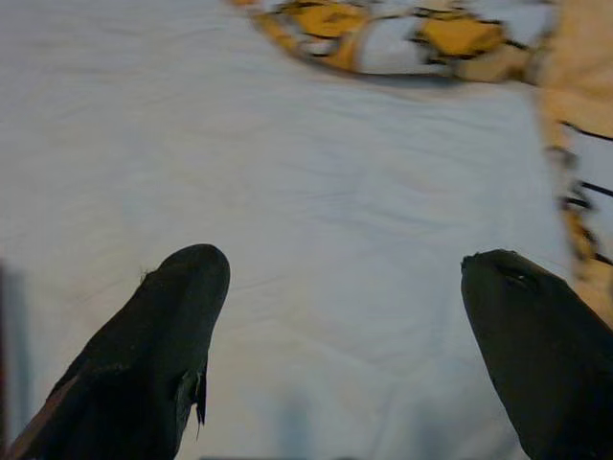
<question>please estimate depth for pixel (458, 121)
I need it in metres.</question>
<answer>0.398 m.</answer>
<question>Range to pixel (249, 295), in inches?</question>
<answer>11.3 in.</answer>
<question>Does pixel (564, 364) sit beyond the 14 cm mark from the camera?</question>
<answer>No.</answer>
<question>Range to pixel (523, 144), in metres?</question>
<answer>0.369 m.</answer>
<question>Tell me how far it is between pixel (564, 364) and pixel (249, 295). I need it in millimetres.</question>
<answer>239 mm.</answer>
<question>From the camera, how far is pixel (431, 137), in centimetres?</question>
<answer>38.7 cm.</answer>
